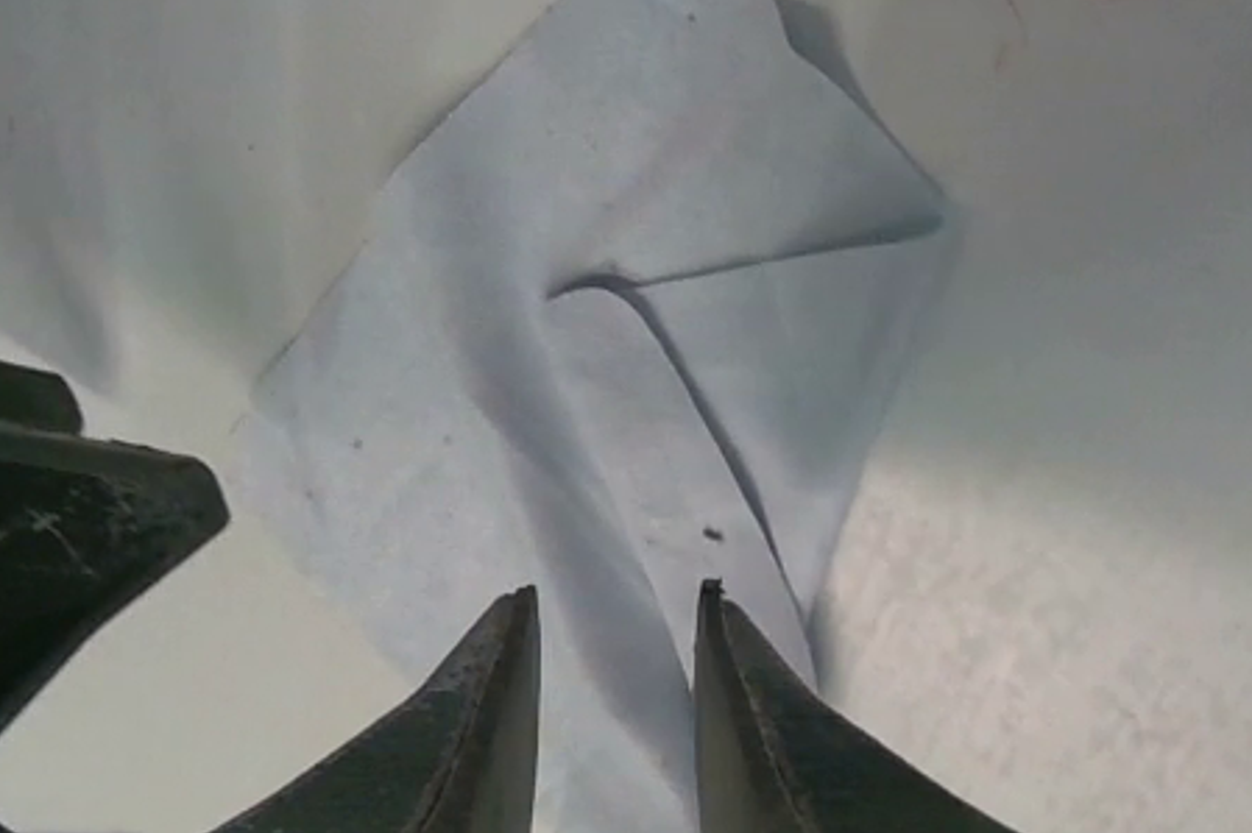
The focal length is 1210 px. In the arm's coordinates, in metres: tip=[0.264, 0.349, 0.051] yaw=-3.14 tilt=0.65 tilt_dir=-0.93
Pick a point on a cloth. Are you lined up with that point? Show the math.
Cloth: pixel (570, 399)
Where the gripper would land if lowered straight down: (720, 510)
Gap right in the picture ~ -0.025 m
Gap up in the picture ~ 0.015 m
Picture right, in the arm's axes = (cos(yaw), sin(yaw)) = (cos(-3.14), sin(-3.14)) = (-1.000, -0.002)
Picture up, in the arm's axes = (-sin(yaw), cos(yaw)) = (0.002, -1.000)
Move = gap right * picture right + gap up * picture up = -0.025 * (-1.000, -0.002) + 0.015 * (0.002, -1.000) = (0.025, -0.015) m
Goal = tip + move = (0.264, 0.349) + (0.025, -0.015) = (0.289, 0.334) m
Distance to move = sqrt(0.025**2 + (-0.015)**2) = 0.029 m
Lined up (within 0.02 m)? 0.029 >= 0.02, so no
